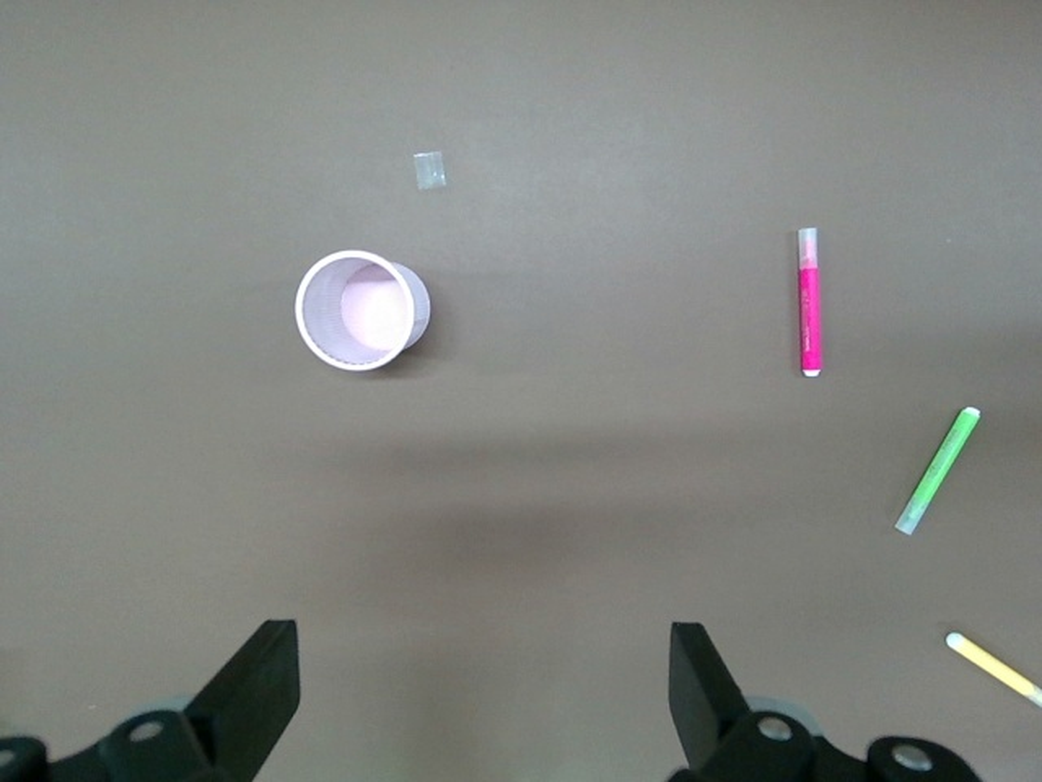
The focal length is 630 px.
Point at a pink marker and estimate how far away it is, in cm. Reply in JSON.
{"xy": [808, 235], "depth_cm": 55.7}
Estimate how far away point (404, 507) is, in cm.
60.3
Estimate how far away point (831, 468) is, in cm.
59.5
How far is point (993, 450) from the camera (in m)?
0.590
